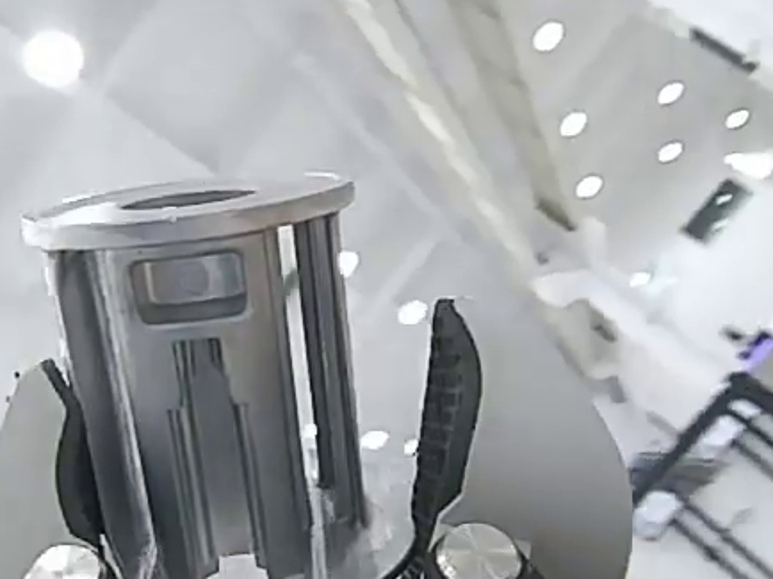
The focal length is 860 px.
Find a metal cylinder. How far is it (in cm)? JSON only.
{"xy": [243, 528], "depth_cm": 11.1}
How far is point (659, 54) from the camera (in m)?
5.56
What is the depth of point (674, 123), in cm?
586.5
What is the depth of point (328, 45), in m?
4.39
